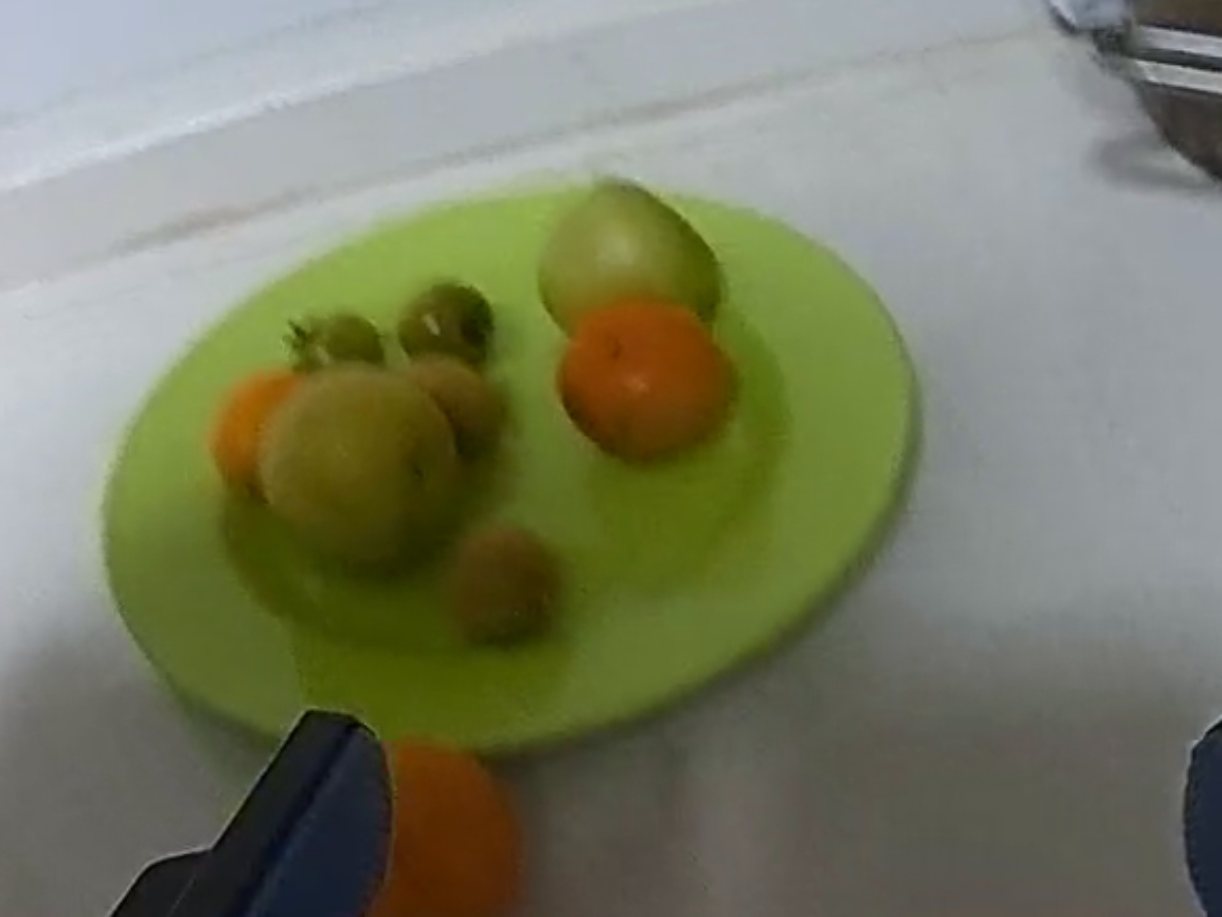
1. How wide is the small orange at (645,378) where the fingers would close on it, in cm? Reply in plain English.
The width across the small orange at (645,378) works out to 4.1 centimetres.
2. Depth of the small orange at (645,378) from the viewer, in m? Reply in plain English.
The small orange at (645,378) appears at a camera distance of 0.320 metres.
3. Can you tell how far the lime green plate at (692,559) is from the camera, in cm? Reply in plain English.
The distance from the camera to the lime green plate at (692,559) is 30.4 centimetres.
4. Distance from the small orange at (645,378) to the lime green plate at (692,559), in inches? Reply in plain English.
The actual distance between the lime green plate at (692,559) and the small orange at (645,378) is close to 1.9 inches.
